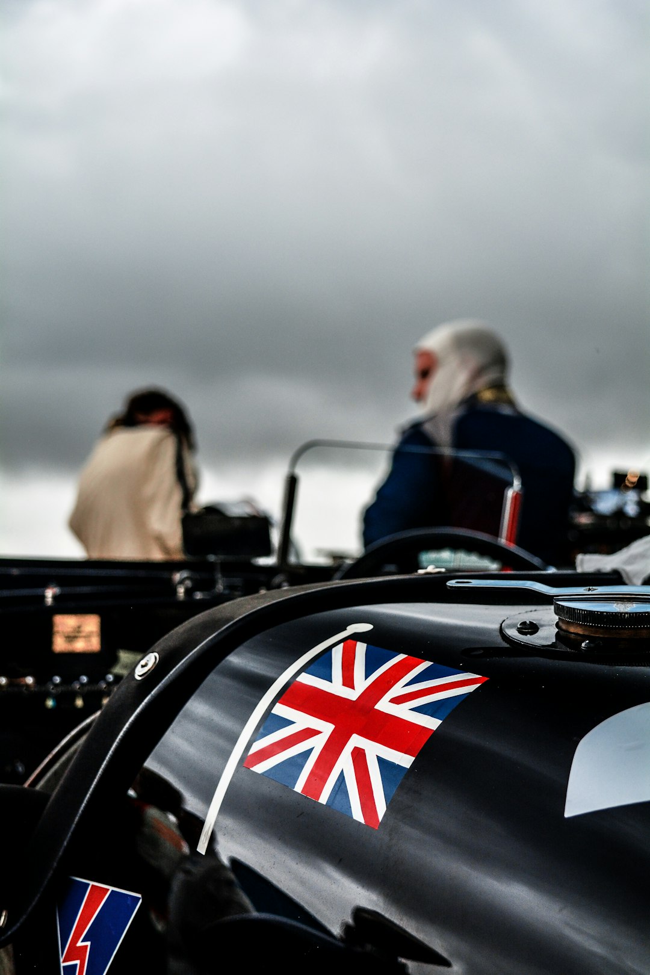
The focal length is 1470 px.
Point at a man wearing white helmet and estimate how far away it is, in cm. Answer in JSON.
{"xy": [473, 426], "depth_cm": 373.4}
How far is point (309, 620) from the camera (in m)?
1.852
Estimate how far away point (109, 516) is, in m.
4.105
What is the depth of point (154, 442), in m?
4.133
